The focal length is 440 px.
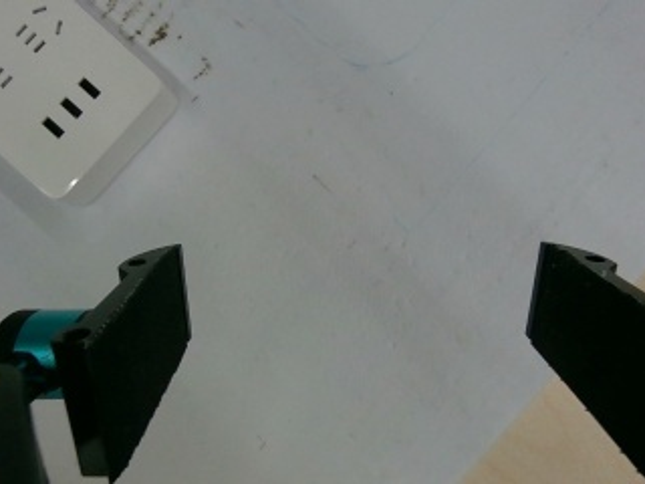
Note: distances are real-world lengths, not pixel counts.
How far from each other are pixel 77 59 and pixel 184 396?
193 mm

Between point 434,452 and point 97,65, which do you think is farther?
point 434,452

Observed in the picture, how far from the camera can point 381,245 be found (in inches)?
10.14

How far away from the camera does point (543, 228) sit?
0.857 ft

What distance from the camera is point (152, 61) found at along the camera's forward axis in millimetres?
255

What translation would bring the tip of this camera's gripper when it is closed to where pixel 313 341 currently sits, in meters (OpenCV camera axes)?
(-0.011, 0.052, 0.142)

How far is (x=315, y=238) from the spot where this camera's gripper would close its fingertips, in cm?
14.4

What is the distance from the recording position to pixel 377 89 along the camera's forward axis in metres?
0.260

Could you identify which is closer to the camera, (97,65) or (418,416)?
(97,65)

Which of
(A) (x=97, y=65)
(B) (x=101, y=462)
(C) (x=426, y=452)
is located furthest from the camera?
(C) (x=426, y=452)

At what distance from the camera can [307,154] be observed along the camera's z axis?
0.257 meters

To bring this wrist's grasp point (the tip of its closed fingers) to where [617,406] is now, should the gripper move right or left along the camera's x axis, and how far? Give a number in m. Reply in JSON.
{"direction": "right", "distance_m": 0.045}

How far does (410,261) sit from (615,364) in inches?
7.11

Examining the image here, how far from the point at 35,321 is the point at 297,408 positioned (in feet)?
0.660

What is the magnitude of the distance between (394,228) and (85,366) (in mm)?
212

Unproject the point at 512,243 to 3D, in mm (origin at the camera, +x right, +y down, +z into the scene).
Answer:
(112, 1, 260)

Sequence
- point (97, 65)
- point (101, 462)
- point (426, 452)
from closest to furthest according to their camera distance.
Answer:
point (101, 462) → point (97, 65) → point (426, 452)

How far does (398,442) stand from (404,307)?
0.079 meters

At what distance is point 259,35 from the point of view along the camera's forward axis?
258 millimetres

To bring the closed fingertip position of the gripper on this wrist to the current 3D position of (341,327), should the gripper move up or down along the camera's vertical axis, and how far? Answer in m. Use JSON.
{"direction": "down", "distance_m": 0.043}

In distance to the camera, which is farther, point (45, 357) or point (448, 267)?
point (448, 267)

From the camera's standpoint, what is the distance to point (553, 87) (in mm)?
264

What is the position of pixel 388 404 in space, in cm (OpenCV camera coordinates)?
(3.8, 9.4, 25.6)

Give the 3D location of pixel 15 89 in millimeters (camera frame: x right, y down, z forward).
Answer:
(-161, -80, 224)

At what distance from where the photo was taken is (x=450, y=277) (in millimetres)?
259

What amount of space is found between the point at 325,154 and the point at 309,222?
41 millimetres

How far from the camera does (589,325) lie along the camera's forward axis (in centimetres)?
8.4
